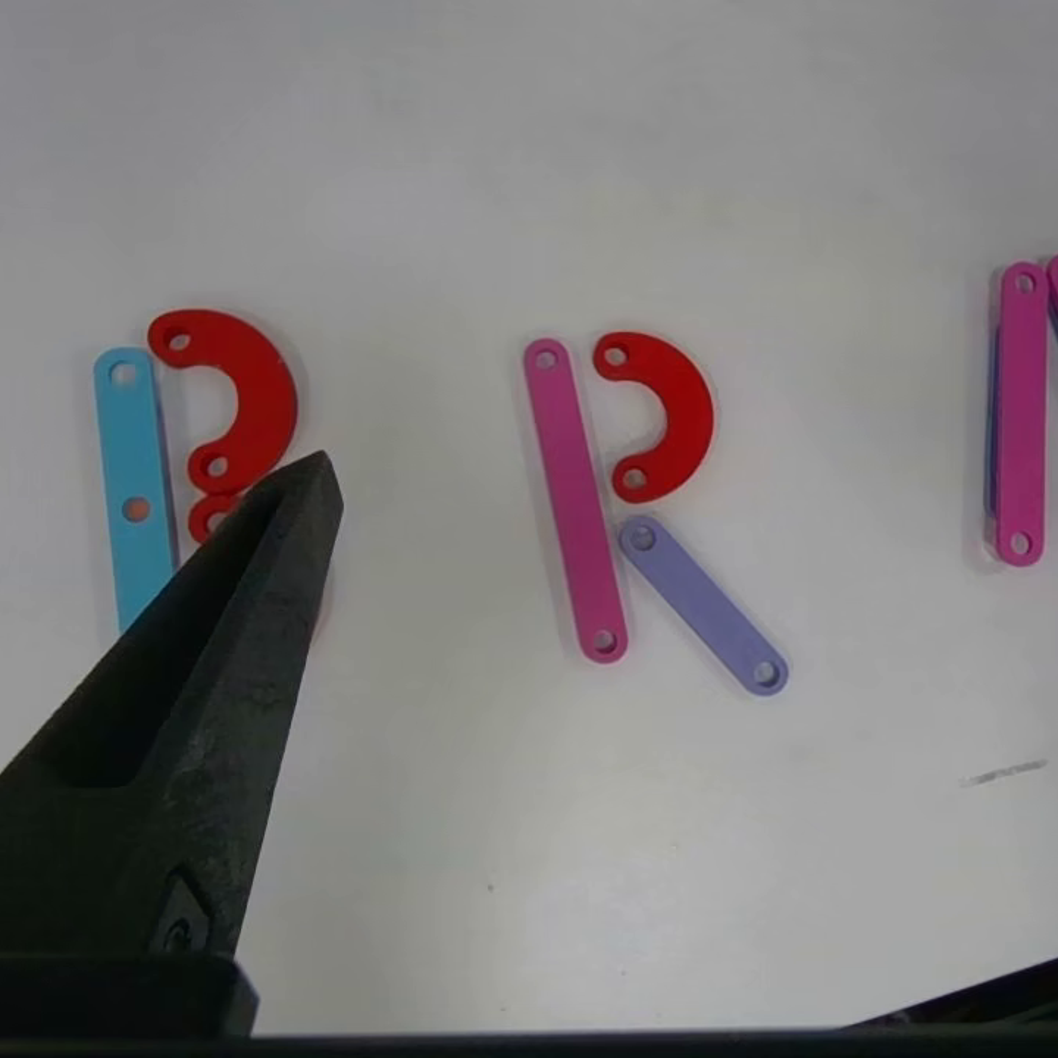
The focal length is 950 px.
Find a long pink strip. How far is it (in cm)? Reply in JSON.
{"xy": [1021, 288], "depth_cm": 40.4}
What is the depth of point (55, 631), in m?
0.340
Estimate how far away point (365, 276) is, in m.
0.376
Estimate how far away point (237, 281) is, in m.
0.369
